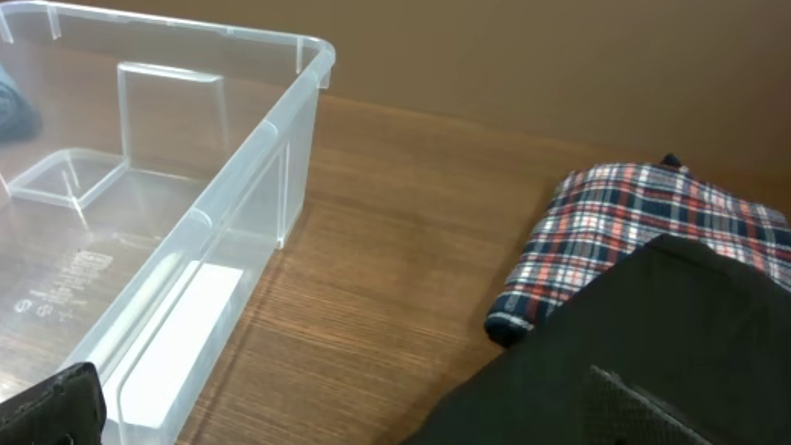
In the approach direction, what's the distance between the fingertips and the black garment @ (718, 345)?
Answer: about 15.3 centimeters
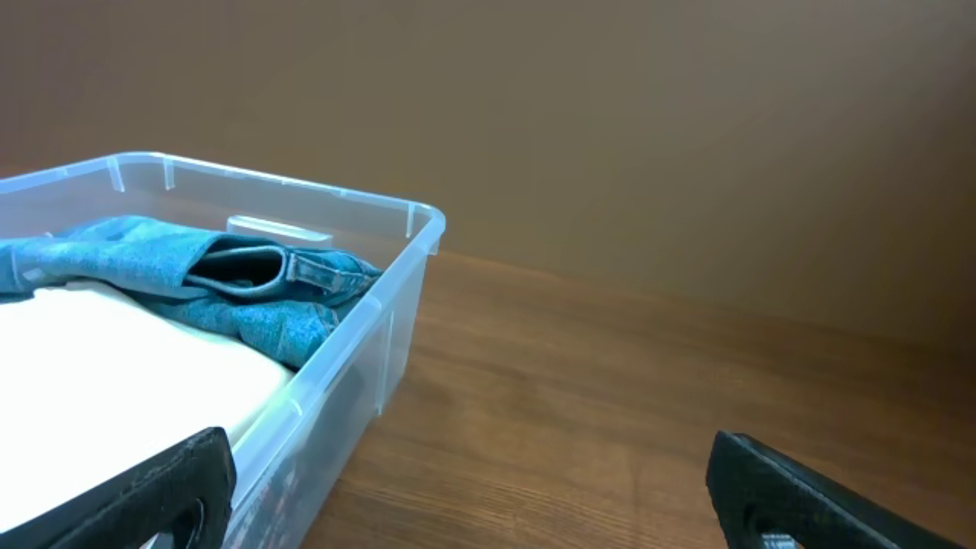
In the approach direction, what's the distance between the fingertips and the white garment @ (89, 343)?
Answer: about 10.4 centimeters
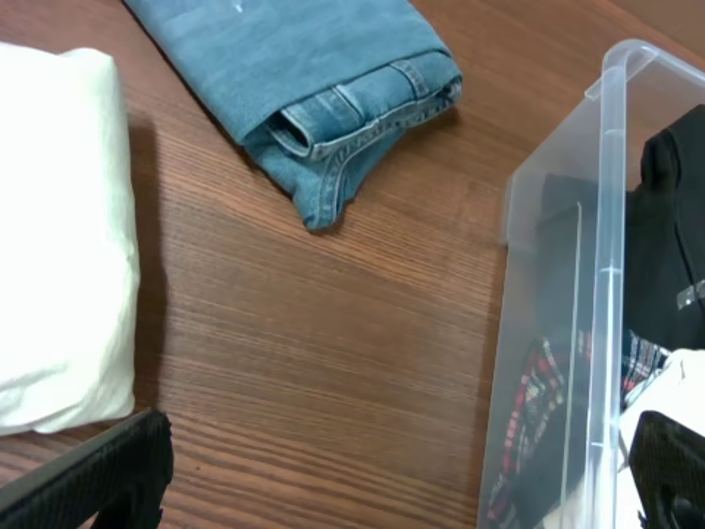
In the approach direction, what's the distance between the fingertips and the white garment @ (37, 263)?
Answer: about 12.1 centimeters
